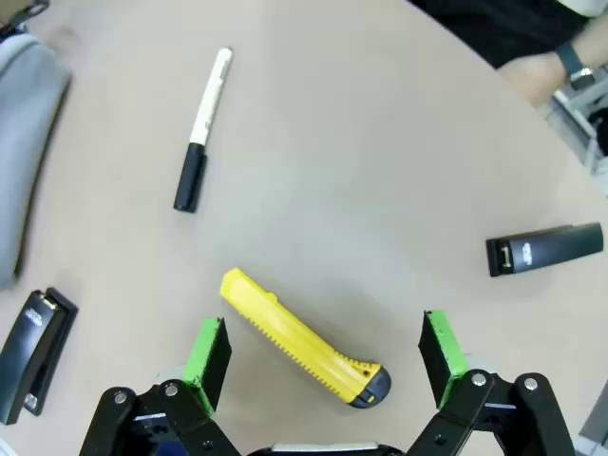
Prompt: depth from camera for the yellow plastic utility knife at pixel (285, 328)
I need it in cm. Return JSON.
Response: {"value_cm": 23.6}

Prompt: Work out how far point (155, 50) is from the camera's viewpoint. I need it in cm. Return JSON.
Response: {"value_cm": 25.4}

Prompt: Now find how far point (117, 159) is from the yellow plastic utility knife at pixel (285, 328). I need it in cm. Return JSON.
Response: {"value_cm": 18.3}

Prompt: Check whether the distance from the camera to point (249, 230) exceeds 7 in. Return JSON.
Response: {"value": true}

